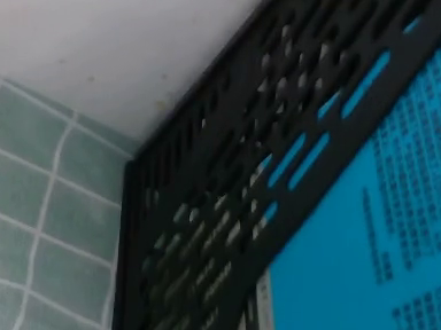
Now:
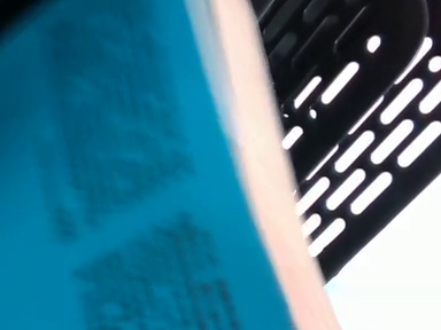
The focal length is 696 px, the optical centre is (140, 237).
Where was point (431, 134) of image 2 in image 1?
out of view
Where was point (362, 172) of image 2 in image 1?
out of view
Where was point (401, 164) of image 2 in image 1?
out of view
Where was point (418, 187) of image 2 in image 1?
out of view
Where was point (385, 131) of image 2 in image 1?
out of view
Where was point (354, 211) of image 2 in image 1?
out of view
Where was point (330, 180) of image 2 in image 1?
out of view
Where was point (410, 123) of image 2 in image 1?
out of view
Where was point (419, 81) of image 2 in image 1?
out of view
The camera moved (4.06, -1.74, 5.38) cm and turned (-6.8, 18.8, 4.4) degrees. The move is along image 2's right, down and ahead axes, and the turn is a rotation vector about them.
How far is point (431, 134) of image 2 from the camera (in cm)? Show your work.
Same point in image 1: out of view, so can't triangulate
Depth by eye ≈ 34.0 cm
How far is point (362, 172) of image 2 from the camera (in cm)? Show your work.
Same point in image 1: out of view, so can't triangulate
Depth by eye ≈ 36.5 cm
